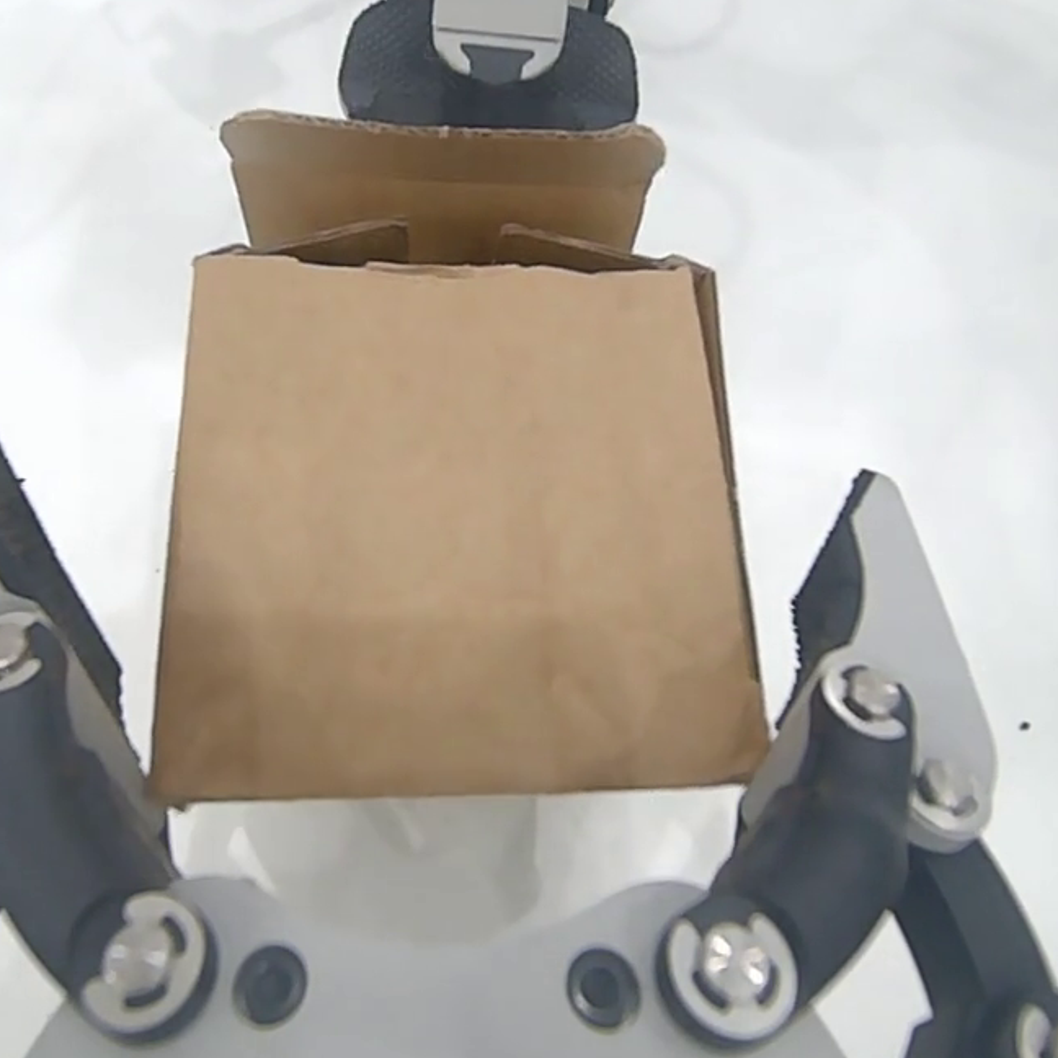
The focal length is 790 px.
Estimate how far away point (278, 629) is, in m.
0.102
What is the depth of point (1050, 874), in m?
0.168
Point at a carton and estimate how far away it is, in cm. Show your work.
Pixel: (457, 544)
Edge pixels: (442, 129), (460, 793)
Apparent span = sqrt((460 - 442)**2 + (793 - 129)**2) = 664 px
Actual span ~ 9.7 cm
Distance = focal length * actual span / apparent span = 790 * 9.7 / 664 = 11.5 cm
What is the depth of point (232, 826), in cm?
16.5
